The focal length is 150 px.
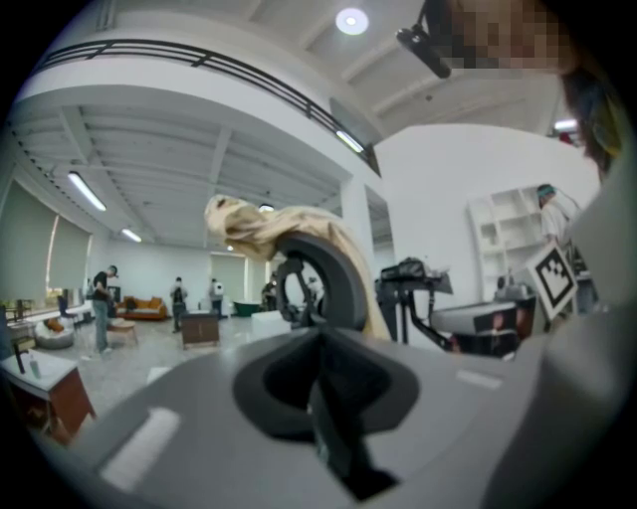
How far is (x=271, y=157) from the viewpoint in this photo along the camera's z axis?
63.63 inches

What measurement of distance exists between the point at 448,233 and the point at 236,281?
6476 millimetres

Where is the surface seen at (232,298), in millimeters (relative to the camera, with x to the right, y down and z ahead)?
(-3395, 1796, 5261)

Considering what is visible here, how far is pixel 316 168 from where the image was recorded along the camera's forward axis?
1.90m

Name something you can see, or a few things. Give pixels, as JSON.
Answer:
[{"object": "garment", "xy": [249, 224]}]

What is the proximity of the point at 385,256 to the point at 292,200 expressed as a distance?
365.1cm

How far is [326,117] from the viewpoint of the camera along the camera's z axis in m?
1.90

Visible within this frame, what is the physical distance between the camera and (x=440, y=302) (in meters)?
1.55

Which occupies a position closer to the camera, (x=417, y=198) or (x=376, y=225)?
(x=417, y=198)

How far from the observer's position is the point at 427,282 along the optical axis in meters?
0.75

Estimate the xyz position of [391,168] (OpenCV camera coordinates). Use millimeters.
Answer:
(1298, -1516, 2299)

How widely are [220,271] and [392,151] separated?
6.43 m

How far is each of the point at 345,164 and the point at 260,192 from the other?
1484mm

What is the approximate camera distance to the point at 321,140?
1375 millimetres

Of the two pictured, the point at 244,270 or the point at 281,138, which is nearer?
the point at 281,138

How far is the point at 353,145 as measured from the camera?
2399mm

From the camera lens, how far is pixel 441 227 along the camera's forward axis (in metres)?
1.71

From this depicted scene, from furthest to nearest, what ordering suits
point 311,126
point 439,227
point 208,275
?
1. point 208,275
2. point 439,227
3. point 311,126
